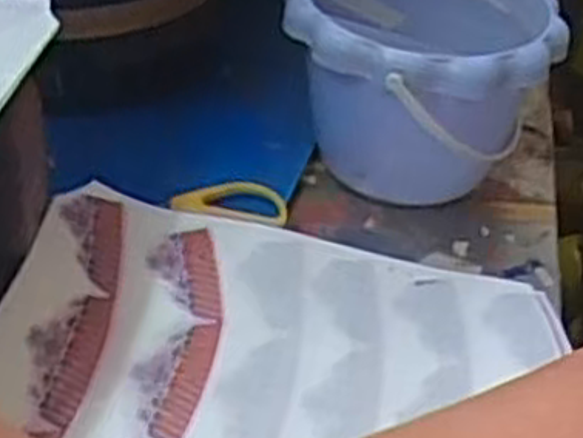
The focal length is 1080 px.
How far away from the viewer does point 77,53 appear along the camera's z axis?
63.4 centimetres

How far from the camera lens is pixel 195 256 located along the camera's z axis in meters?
0.57

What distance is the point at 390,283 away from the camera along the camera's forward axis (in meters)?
0.58

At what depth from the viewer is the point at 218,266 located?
1.877 feet

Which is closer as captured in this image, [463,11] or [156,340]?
[156,340]

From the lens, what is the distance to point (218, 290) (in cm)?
56.0

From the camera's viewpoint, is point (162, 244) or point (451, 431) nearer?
point (451, 431)

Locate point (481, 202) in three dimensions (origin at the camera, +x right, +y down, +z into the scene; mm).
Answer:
(116, -10, 653)

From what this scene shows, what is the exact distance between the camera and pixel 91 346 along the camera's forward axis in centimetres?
52.0

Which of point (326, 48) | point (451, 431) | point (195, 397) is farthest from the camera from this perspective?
point (326, 48)

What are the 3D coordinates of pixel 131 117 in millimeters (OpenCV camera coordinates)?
(-94, -60, 650)

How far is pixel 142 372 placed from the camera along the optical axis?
51.5cm

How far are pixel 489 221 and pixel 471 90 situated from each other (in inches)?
4.48

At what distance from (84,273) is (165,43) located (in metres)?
0.19

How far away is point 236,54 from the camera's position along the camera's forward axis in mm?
729

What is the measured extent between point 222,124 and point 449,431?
16.27 inches

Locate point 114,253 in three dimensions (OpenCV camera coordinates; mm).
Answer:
(-90, 18, 562)

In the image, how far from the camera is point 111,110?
657 mm

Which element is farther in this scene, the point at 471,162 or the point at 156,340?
the point at 471,162

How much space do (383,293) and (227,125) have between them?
164 mm

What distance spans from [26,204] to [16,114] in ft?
0.15

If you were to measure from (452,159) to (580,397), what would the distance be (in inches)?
12.06

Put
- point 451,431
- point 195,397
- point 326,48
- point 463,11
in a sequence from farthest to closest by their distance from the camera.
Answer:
point 463,11
point 326,48
point 195,397
point 451,431
